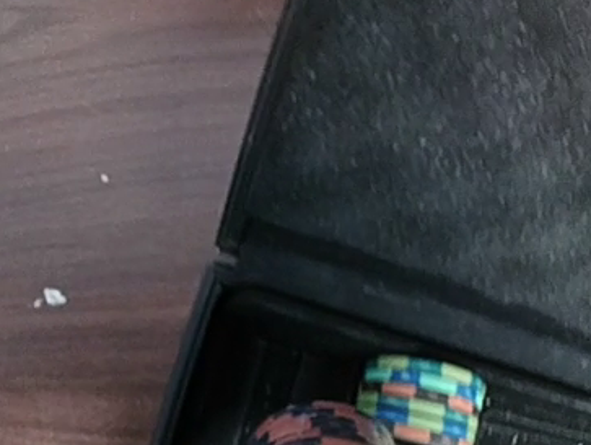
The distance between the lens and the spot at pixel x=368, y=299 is 15.2 cm.
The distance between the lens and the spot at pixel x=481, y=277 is 15.9 cm.
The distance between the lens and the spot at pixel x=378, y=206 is 14.9 cm.
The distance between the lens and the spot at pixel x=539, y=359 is 15.9 cm.
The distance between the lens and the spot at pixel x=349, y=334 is 15.3 cm.
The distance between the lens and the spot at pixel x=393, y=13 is 11.2 cm.
